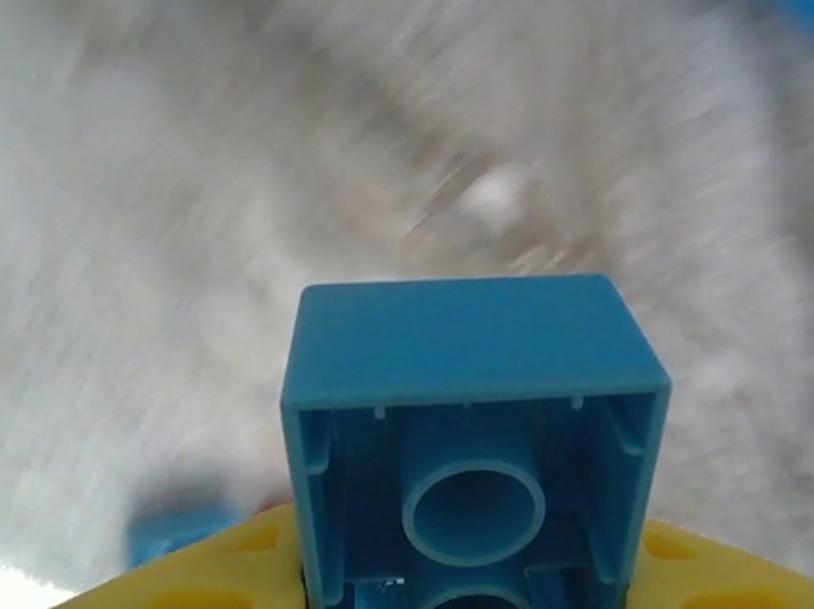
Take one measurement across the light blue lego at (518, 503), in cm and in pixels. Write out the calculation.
True size ≈ 3.2 cm
Edge pixels: (296, 503), (644, 503)
Apparent size = 644 − 296 = 348 px
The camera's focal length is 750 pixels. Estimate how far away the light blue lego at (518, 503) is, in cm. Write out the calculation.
Distance from the camera = focal length × true size ÷ apparent size = 750 × 3.2 ÷ 348 = 6.9 cm
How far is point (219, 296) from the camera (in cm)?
22.7
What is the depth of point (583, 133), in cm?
27.9
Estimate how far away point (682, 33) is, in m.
0.296
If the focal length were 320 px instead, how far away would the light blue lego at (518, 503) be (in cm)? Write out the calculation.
Distance from the camera = focal length × true size ÷ apparent size = 320 × 3.2 ÷ 348 = 2.9 cm
